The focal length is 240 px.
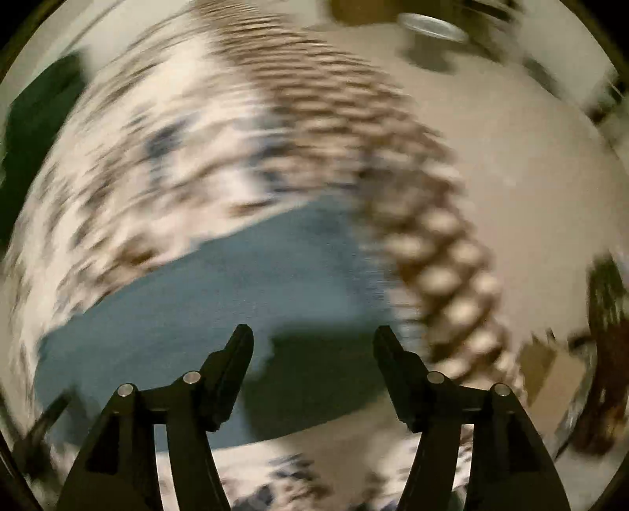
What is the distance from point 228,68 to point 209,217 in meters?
0.30

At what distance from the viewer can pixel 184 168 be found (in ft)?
0.86

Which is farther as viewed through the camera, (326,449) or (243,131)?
(243,131)

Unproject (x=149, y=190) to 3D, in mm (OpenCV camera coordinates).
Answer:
(-218, -102, 263)

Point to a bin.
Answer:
[430,29]

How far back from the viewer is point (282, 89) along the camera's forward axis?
264 millimetres

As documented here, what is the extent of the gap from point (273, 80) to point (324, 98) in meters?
0.09

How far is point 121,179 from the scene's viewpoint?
28.4cm

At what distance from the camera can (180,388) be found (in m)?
0.06

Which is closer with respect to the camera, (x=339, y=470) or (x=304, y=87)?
(x=339, y=470)

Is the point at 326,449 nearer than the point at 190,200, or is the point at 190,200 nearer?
the point at 326,449

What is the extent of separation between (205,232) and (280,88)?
22.1 centimetres

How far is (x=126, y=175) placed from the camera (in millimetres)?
282

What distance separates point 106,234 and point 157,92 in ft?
1.02

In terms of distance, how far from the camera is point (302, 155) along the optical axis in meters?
0.24

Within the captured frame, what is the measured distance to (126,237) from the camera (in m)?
0.25

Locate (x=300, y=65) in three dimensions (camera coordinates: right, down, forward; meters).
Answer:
(-0.017, -0.305, 0.276)

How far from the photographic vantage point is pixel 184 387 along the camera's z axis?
0.06 metres
